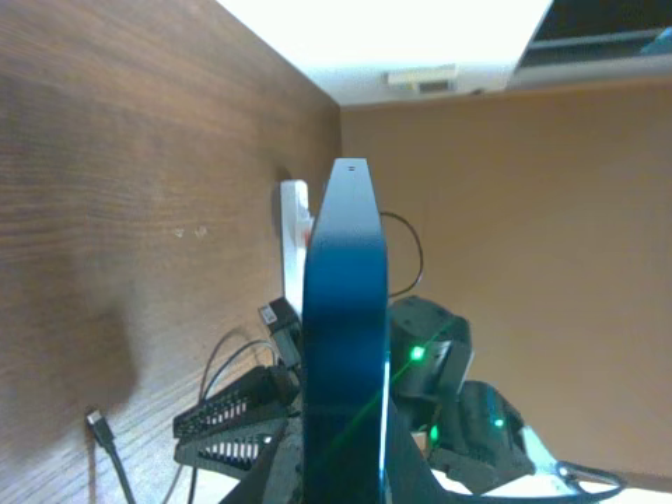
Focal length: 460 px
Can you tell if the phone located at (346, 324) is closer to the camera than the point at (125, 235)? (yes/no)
yes
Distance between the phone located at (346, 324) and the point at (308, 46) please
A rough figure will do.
0.68 m
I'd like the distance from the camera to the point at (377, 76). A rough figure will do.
0.83 m
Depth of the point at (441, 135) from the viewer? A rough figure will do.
1.01 m
